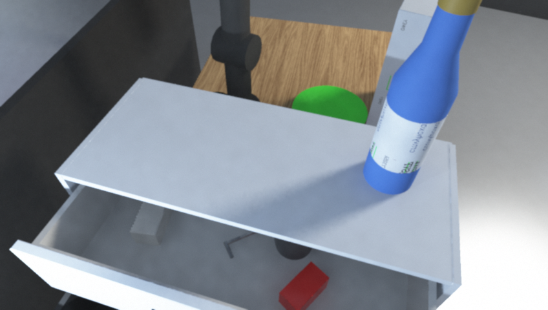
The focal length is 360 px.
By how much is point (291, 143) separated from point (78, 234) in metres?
0.300

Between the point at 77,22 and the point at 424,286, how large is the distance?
2.716m

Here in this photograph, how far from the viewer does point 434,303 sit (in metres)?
0.373

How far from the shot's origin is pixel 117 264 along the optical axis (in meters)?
0.480

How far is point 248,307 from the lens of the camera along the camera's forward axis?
1.467 ft

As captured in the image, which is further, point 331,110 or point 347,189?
point 331,110

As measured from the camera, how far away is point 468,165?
1.676 meters

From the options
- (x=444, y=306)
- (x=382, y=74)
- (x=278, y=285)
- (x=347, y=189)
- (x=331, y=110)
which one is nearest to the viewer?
(x=347, y=189)

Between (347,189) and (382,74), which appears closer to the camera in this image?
(347,189)

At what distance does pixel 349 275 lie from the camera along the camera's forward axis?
0.476m

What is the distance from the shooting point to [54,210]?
0.694 meters

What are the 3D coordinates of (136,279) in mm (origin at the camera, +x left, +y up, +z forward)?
(138, -125, 365)

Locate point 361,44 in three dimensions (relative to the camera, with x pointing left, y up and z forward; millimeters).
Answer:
(-258, 326, 1071)

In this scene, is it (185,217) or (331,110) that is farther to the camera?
(331,110)

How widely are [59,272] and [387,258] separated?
1.147 feet

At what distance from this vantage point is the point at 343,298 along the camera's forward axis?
0.456 m

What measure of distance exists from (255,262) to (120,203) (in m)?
0.223

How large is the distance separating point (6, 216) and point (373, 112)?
0.674m

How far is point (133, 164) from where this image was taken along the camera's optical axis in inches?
17.70

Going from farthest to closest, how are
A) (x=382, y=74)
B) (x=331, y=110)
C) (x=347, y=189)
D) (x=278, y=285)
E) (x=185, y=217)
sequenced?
(x=331, y=110), (x=382, y=74), (x=185, y=217), (x=278, y=285), (x=347, y=189)

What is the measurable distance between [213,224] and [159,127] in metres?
0.156

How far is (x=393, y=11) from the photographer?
261.9cm

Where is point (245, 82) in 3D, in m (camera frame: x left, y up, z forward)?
(0.060, 0.153, 0.763)
